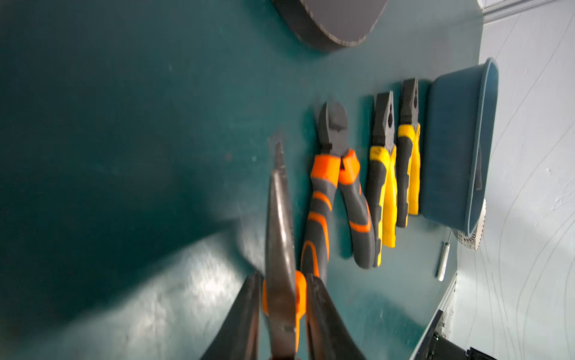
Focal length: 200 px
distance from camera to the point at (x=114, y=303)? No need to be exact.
About 0.09 metres.
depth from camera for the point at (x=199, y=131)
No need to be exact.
About 0.10 metres.
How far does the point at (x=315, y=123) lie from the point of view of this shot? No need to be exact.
About 0.16 metres.
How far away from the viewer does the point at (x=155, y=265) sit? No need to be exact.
About 0.09 metres.
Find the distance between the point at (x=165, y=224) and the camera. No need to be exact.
About 0.10 metres.
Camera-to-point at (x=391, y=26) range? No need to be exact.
About 0.21 metres.
